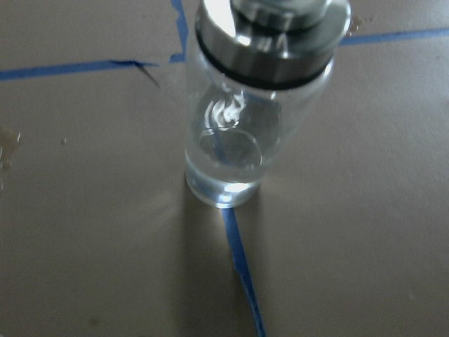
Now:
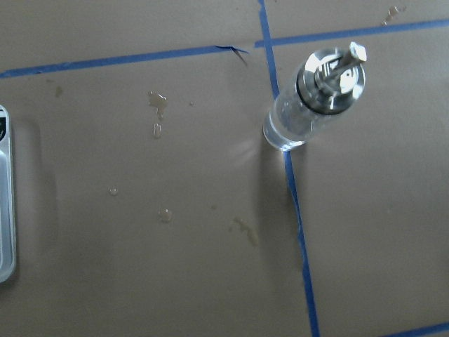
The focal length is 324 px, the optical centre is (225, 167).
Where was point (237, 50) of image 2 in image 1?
[143, 66]
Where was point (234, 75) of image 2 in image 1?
[138, 98]
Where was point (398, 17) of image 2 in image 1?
[365, 28]
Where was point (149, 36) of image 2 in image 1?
[6, 49]
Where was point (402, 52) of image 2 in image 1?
[378, 65]
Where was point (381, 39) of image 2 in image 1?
[347, 51]
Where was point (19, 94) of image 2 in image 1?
out of view
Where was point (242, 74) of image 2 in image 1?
[151, 97]
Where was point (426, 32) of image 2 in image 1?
[402, 43]
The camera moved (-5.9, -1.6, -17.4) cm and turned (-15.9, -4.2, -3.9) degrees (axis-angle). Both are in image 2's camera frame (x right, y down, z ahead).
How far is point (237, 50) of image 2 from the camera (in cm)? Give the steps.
Same point in image 1: (143, 66)
Lens distortion: small
With the camera's turn undone = (143, 66) rotated by (15.9, 4.2, 3.9) degrees = (169, -48)
Disparity in y = -48 - 50 = -98 px
Pixels from centre = -48 - 167 = -215 px
Depth = (focal length * move down - pixels from centre * move ahead) / disparity = (324 * (-1.6) - (-215) * (-17.4)) / (-98) = (-518.4 - 3741) / (-98) = -4259.4 / (-98) = 43.5 cm
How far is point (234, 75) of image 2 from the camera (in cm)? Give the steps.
Same point in image 1: (138, 98)
Lens distortion: small
With the camera's turn undone = (138, 98) rotated by (15.9, 4.2, 3.9) degrees = (164, -8)
Disparity in y = -8 - 75 = -83 px
Pixels from centre = -8 - 167 = -175 px
Depth = (focal length * move down - pixels from centre * move ahead) / disparity = (324 * (-1.6) - (-175) * (-17.4)) / (-83) = (-518.4 - 3045) / (-83) = -3563.4 / (-83) = 42.9 cm
